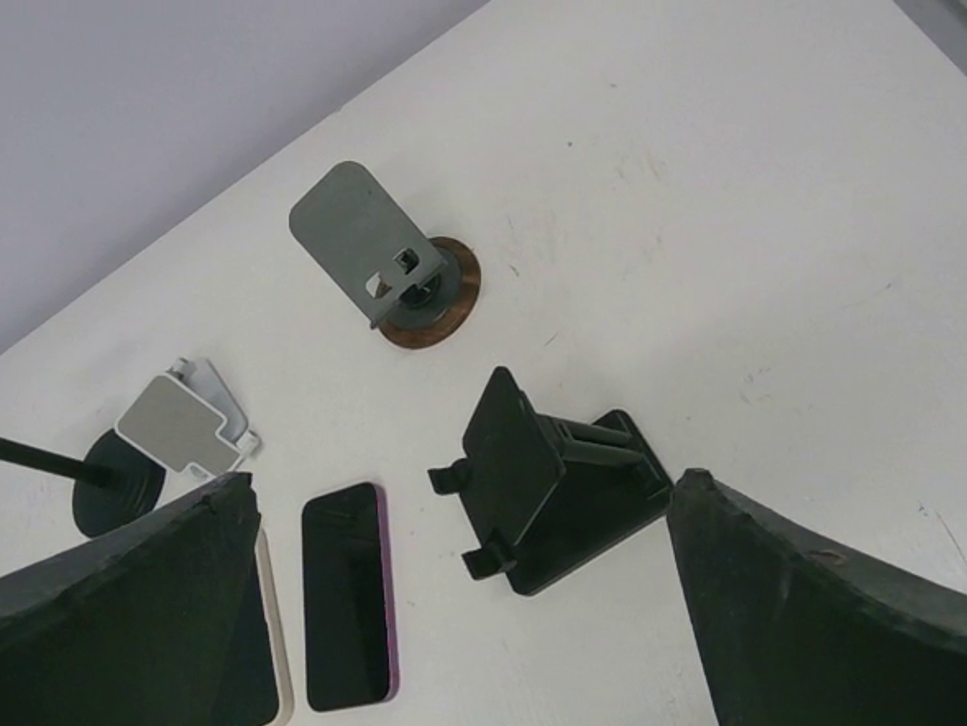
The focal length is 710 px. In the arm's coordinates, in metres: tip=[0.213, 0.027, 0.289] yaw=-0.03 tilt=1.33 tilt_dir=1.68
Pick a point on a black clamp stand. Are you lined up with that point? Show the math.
Black clamp stand: at (555, 526)
Going straight down, the gripper lands at: (728, 617)
Offset right in the picture: about -0.092 m
Offset up in the picture: about 0.057 m
Picture right, in the arm's axes = (cos(yaw), sin(yaw)) = (cos(-0.03), sin(-0.03)) = (1.000, -0.030)
Picture up, in the arm's axes = (-sin(yaw), cos(yaw)) = (0.030, 1.000)
Move = offset right * picture right + offset up * picture up = -0.092 * (1.000, -0.030) + 0.057 * (0.030, 1.000) = (-0.090, 0.060) m
Goal = tip + move = (0.213, 0.027) + (-0.090, 0.060) = (0.123, 0.087) m
Length of the move = sqrt((-0.090)^2 + 0.060^2) = 0.108 m
Lined up (within 0.02 m)? 0.108 >= 0.02, so no
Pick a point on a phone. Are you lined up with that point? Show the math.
Phone: at (352, 672)
Going straight down, the gripper lands at: (728, 617)
Offset right in the picture: about -0.240 m
Offset up in the picture: about -0.022 m
Picture right, in the arm's axes = (cos(yaw), sin(yaw)) = (cos(-0.03), sin(-0.03)) = (1.000, -0.030)
Picture up, in the arm's axes = (-sin(yaw), cos(yaw)) = (0.030, 1.000)
Move = offset right * picture right + offset up * picture up = -0.240 * (1.000, -0.030) + (-0.022) * (0.030, 1.000) = (-0.241, -0.015) m
Goal = tip + move = (0.213, 0.027) + (-0.241, -0.015) = (-0.028, 0.012) m
Length of the move = sqrt((-0.241)^2 + (-0.015)^2) = 0.241 m
Lined up (within 0.02 m)? 0.241 >= 0.02, so no
